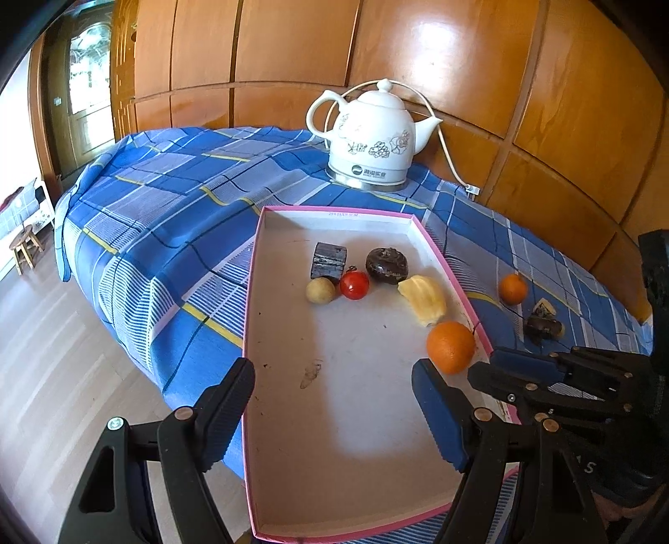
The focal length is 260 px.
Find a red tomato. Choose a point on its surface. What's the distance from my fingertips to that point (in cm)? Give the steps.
Where the fingertips would meet: pixel (331, 359), depth: about 13.1 cm
Red tomato: pixel (354, 284), depth: about 22.0 cm
Ahead = object depth - fingertip depth = 22.0 - 13.1 = 8.9 cm
Right of the fingertips: about 1.9 cm
Down from the fingertips: about -4.1 cm
Total distance = sqrt(ahead^2 + right^2 + down^2) = sqrt(8.9^2 + 1.9^2 + (-4.1)^2) = 10.0 cm
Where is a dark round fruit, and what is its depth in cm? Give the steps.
Position in the image: (386, 265)
Opposite edges: (365, 266), (407, 266)
Size in the image = 407 - 365 = 42 px
Actual size: about 4.2 cm
Distance = focal length * actual size / size in the image = 260 * 4.2 / 42 = 26.0 cm
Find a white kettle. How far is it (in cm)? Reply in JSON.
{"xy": [375, 138], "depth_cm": 34.6}
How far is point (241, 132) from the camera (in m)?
0.60
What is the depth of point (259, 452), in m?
0.14
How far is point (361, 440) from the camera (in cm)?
15.1
